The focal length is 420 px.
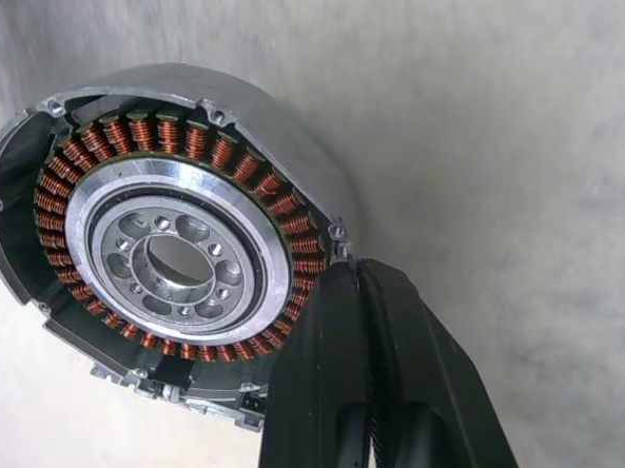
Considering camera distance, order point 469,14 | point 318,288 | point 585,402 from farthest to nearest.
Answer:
point 585,402 > point 469,14 > point 318,288

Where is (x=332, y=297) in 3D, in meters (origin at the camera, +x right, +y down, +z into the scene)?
(0.004, 0.011, 0.074)

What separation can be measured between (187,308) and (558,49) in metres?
0.115

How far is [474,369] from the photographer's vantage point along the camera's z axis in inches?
2.55

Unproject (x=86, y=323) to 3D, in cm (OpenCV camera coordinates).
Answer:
(-7.0, 2.8, 12.8)

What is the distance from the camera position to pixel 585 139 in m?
0.104

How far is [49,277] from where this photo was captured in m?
0.123

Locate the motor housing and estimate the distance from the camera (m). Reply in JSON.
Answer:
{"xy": [173, 141], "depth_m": 0.091}

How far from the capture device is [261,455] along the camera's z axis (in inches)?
2.17

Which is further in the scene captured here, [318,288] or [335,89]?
[335,89]

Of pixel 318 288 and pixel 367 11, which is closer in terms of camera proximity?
pixel 318 288

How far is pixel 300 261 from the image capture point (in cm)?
10.2

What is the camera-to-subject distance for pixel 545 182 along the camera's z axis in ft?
0.365

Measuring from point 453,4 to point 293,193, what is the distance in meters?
0.062

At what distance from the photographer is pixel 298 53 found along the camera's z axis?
0.123 metres

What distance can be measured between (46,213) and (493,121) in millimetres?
122

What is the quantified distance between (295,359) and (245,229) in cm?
4.2

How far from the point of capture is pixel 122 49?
145 mm
